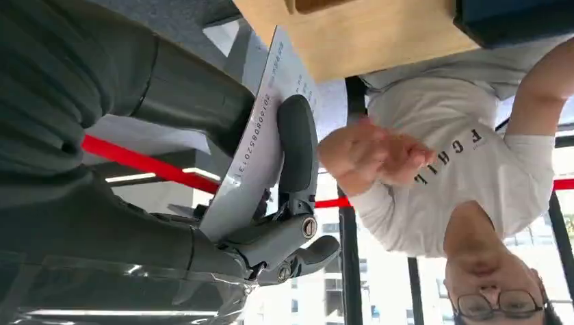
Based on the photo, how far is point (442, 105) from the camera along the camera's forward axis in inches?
29.22

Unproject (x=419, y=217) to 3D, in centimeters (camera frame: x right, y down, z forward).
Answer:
(30.3, 12.5, 67.1)

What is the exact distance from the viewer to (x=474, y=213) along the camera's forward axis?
2.001 ft

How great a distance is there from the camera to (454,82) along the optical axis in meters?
0.75

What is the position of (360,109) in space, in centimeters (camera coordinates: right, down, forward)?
(23.4, -16.9, 93.5)

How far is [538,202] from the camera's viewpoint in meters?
0.60

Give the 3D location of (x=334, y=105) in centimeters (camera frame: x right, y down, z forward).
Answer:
(34.4, -41.8, 215.7)

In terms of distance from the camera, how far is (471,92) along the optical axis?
2.430ft

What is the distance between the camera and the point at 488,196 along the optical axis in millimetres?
612

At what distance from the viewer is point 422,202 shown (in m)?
0.67

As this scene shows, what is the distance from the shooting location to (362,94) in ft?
3.09

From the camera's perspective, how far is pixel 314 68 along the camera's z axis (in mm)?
554

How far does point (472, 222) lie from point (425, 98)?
0.33 meters
